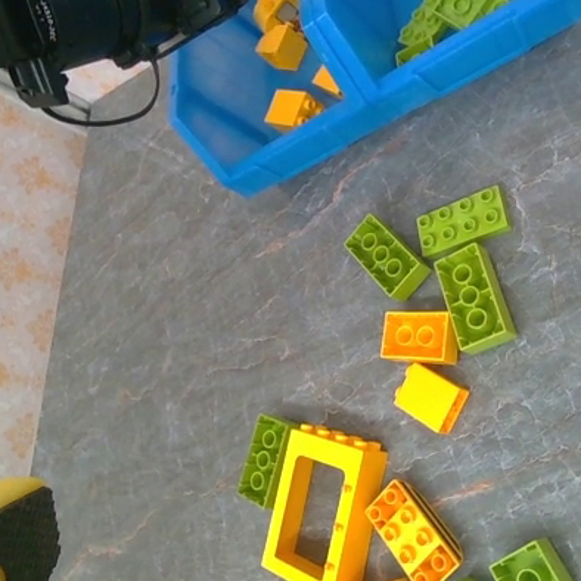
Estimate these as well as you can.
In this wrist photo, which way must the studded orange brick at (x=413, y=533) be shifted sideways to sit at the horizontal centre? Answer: left
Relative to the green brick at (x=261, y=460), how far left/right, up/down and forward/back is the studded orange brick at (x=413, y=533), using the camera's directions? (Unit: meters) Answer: right: 0.105m, down: 0.018m, back: 0.088m
